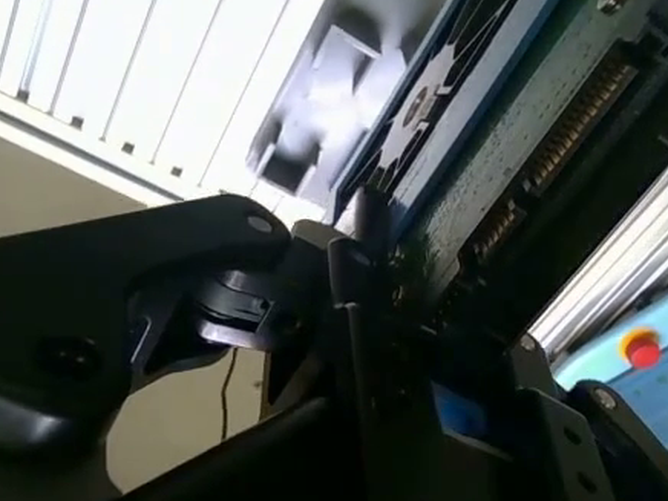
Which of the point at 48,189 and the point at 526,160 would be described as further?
the point at 48,189

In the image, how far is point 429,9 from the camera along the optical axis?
0.425 metres

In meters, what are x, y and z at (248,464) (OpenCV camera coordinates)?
(-0.010, 0.026, 0.074)

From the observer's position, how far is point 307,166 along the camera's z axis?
0.482m

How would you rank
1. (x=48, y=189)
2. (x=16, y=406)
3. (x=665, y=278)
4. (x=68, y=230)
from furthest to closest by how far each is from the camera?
(x=48, y=189) > (x=665, y=278) > (x=68, y=230) > (x=16, y=406)

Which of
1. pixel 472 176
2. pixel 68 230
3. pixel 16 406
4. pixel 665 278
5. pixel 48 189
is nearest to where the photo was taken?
pixel 16 406

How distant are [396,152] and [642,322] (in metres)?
0.450

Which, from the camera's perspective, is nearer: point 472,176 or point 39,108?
point 472,176

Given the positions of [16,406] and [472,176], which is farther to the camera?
[472,176]

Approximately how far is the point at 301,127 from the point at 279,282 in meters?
0.374

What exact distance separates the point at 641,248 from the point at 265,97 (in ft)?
1.143

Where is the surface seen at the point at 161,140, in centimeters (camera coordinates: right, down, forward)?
(-13.8, -8.9, 50.9)

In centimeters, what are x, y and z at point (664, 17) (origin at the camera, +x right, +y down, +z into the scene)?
(5.0, -3.5, 8.8)

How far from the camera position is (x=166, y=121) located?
0.499 meters

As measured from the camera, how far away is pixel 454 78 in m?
0.151

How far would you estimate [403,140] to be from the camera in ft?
0.546

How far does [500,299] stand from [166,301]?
0.057 meters

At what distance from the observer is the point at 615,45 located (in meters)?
0.092

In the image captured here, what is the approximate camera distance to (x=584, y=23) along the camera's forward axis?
0.103 metres

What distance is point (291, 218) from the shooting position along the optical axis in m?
0.537

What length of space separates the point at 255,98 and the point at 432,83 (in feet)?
1.105

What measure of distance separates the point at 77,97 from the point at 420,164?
0.425m

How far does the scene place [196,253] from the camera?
0.323ft
